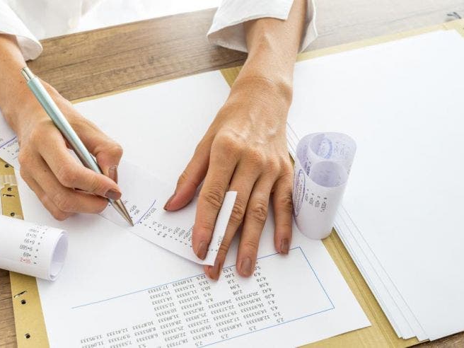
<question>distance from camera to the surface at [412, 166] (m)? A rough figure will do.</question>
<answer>0.67 meters</answer>
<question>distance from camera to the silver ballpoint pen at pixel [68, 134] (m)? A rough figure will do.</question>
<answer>0.68 meters</answer>
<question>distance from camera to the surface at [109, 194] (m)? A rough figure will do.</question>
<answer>0.66 meters</answer>
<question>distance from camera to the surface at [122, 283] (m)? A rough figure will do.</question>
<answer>0.63 meters</answer>
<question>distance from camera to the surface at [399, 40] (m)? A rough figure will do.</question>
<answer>0.78 meters</answer>
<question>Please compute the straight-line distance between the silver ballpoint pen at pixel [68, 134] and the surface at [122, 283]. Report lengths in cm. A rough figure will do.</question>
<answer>12 centimeters</answer>
